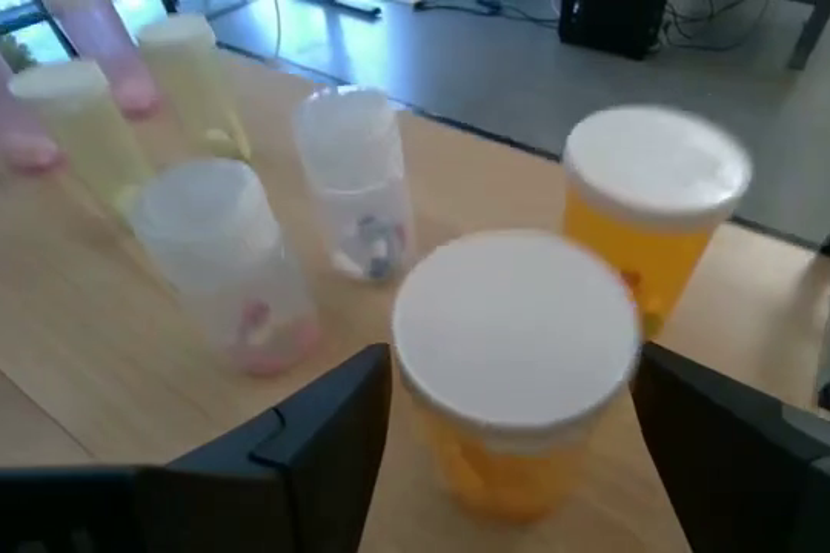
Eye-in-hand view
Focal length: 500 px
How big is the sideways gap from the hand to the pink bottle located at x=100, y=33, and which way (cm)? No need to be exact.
left 18
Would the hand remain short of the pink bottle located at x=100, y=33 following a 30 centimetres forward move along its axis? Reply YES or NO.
NO
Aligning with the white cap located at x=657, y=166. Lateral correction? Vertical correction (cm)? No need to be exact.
right 4 and up 4
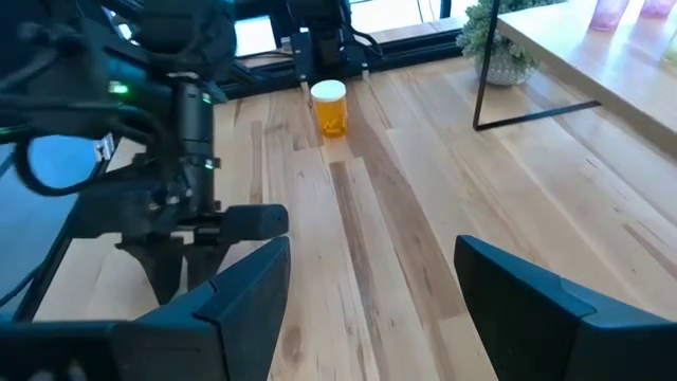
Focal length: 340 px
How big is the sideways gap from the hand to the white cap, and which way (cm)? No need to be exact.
left 3
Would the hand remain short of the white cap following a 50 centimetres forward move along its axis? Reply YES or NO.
NO
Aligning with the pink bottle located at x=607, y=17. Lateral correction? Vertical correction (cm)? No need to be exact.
right 23 and up 9
